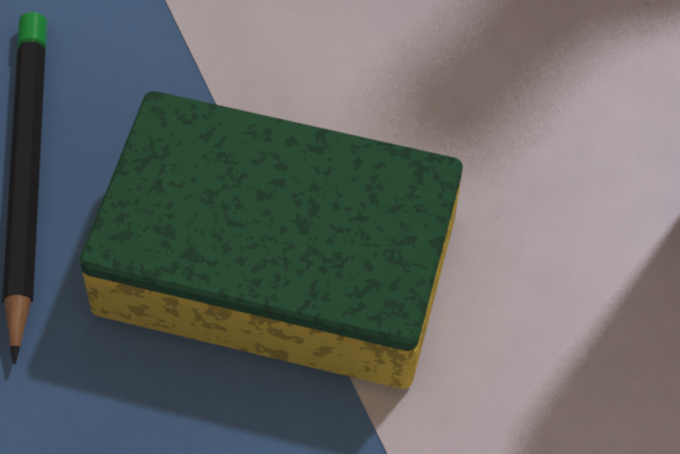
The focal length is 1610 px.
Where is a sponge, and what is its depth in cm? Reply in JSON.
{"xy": [273, 238], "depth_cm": 41.0}
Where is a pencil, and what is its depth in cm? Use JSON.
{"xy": [24, 176], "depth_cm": 44.4}
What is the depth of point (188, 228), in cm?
41.2
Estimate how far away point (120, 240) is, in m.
0.409
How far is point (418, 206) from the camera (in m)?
0.416
